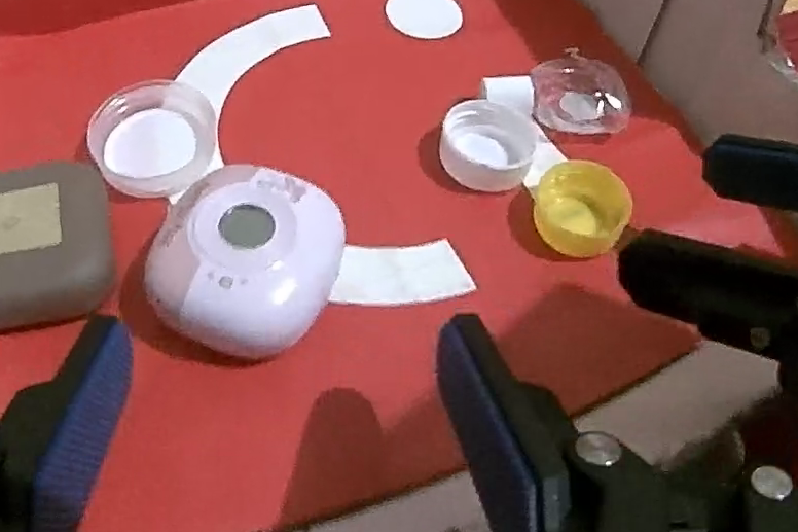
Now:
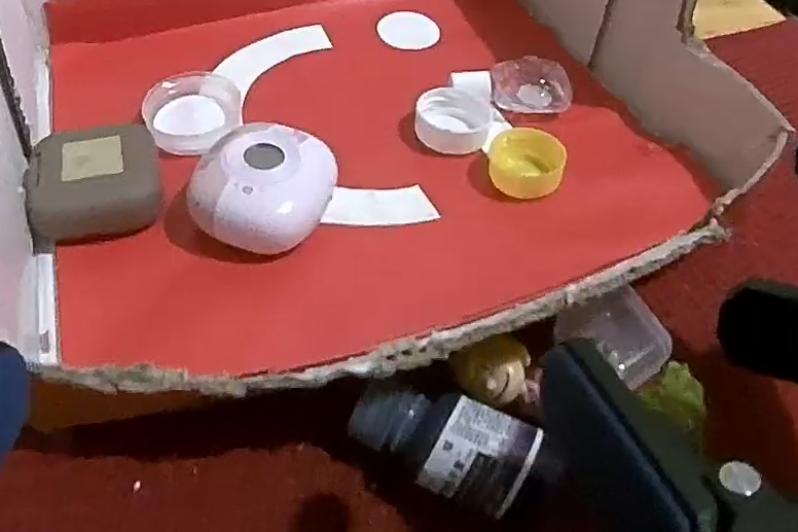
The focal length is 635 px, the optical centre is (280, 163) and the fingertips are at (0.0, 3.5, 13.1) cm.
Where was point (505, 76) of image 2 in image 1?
[548, 82]
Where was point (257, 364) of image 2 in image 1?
[247, 525]
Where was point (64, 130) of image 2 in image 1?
out of view
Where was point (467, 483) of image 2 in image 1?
out of view
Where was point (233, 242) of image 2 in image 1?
[210, 344]
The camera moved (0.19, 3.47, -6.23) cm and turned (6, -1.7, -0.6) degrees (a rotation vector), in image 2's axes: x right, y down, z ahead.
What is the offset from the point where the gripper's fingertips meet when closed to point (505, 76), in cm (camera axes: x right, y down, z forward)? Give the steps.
Same point in image 1: (548, 82)
Lens distortion: significant, but it mostly cancels in the depth
Corrected for the turn = (548, 82) rotated by (-6, 1.7, 0.6) degrees = (569, 151)
Disparity in y = 151 - 76 = 75 px
Pixels from centre = 151 - 163 = -12 px
Depth = (focal length * move down - pixels from centre * move ahead) / disparity = (635 * 3.47 - (-12) * (-6.23)) / 75 = (2203.45 - 74.76) / 75 = 2128.69 / 75 = 28.4 cm
Right of the camera: about 10.6 cm
Down from the camera: about -4.1 cm
Offset = (right, down, depth) - fingertips = (10.6, -4.1, 28.4) - (0.0, 3.5, 13.1) = (10.6, -7.6, 15.3) cm
Between the fingers? no
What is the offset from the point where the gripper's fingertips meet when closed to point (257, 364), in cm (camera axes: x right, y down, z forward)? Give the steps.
Same point in image 1: (247, 525)
Lens distortion: too large to triangulate
Estimated depth: about 18.9 cm
Right of the camera: about -0.7 cm
Down from the camera: about 6.2 cm
Offset = (right, down, depth) - fingertips = (-0.7, 6.2, 18.9) - (0.0, 3.5, 13.1) = (-0.7, 2.7, 5.8) cm
Between the fingers? no
